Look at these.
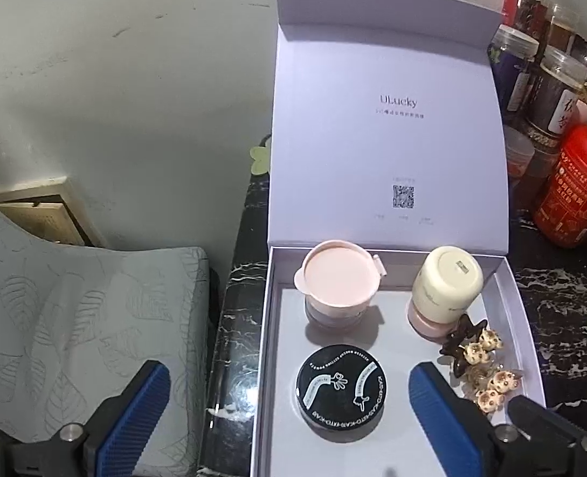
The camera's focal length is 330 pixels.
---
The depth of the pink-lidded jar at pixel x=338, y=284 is 22.3 centimeters.
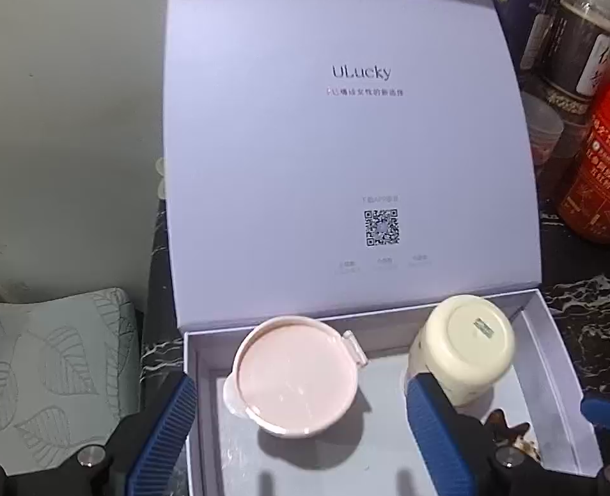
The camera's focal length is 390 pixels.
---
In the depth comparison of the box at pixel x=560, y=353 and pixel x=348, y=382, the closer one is pixel x=348, y=382.
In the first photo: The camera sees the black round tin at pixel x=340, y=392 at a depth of 20.7 centimeters.
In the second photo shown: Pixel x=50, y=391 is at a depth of 45.7 centimeters.
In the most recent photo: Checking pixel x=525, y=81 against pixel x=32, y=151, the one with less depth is pixel x=525, y=81.
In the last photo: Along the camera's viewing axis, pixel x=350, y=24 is 19.6 centimeters out.
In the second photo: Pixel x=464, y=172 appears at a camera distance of 20.2 centimeters.
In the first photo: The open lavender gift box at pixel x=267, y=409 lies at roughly 22.0 centimeters from the camera.
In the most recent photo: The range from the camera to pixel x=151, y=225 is 50.1 centimeters.
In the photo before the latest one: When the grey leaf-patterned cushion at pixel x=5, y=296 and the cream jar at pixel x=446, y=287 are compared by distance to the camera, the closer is the cream jar.
